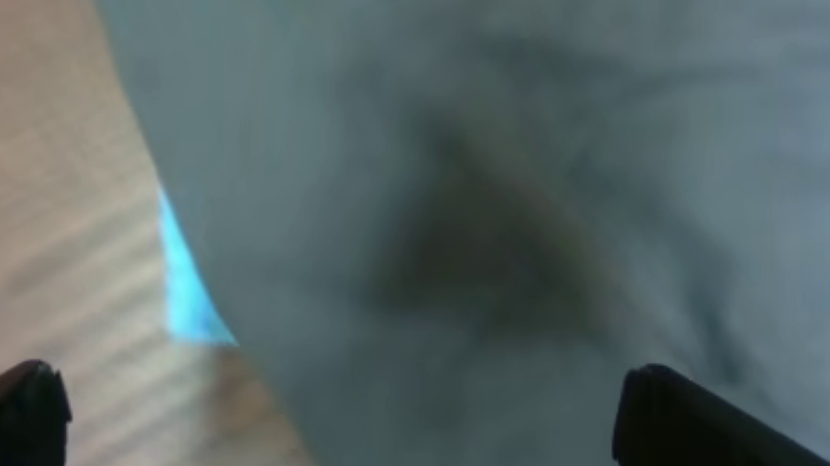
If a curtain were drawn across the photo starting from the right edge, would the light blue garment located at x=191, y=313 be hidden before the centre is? No
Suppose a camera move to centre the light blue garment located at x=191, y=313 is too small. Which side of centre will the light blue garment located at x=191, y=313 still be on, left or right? Left
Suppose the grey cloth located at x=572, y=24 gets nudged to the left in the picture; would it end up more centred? Yes
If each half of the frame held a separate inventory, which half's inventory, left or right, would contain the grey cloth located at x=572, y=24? Right
